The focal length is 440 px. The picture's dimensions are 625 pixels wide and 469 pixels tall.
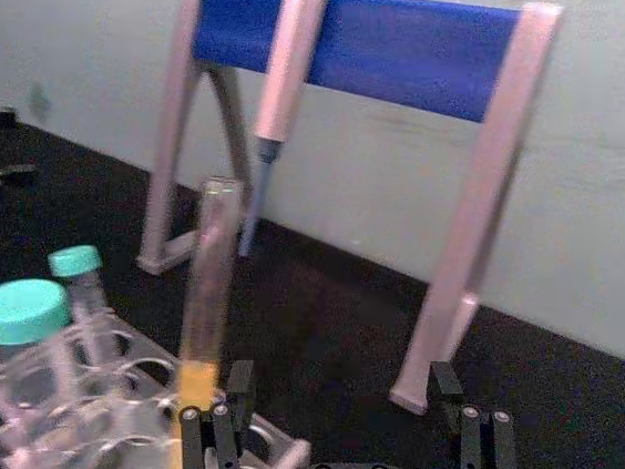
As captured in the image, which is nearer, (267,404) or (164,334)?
(267,404)

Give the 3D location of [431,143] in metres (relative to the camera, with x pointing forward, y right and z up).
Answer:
(0.423, 0.116, 0.089)

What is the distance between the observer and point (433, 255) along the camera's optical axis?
18.29 inches

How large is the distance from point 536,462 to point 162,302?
32.5 centimetres

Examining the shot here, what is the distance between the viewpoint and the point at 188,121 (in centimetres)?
58.6

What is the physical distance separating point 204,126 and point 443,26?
0.378 meters

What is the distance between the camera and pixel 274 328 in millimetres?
388

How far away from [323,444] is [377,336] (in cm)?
12.0

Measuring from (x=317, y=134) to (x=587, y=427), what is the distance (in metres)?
0.366

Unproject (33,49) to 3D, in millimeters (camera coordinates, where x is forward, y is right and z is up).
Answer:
(713, -452, 301)

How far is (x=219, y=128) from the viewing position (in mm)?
566

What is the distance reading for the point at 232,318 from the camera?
1.292ft

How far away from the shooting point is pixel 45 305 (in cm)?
20.0

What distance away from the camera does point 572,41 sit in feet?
1.088

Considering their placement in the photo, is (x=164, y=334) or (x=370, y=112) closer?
(x=164, y=334)

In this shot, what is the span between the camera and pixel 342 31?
0.308 metres

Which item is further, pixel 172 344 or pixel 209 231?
pixel 172 344
